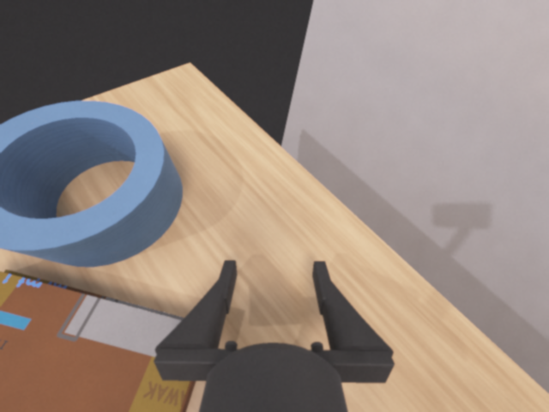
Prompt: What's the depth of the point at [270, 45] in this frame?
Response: 196.1 cm.

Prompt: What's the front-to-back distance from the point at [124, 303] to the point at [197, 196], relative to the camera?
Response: 4.2 cm.

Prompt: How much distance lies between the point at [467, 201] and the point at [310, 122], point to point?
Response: 33.5 cm.

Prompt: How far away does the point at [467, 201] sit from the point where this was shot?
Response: 33.8 cm.

